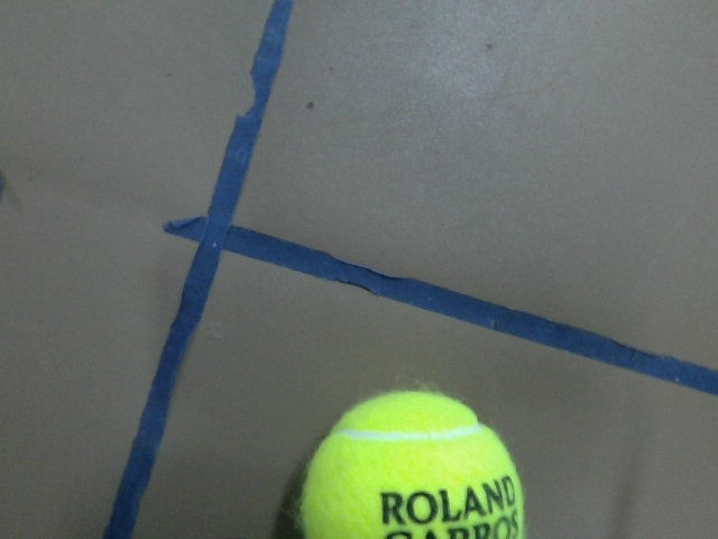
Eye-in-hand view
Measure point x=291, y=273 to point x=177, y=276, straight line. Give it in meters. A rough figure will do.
0.04 metres.
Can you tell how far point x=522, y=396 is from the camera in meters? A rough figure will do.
0.20 metres.
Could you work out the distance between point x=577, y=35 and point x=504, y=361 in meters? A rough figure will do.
0.13 metres.
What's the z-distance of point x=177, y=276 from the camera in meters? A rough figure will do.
0.20 metres.
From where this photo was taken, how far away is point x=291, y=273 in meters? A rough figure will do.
0.20 metres.
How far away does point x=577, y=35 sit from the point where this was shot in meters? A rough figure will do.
0.21 metres.
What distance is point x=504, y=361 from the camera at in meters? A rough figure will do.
0.20 metres.
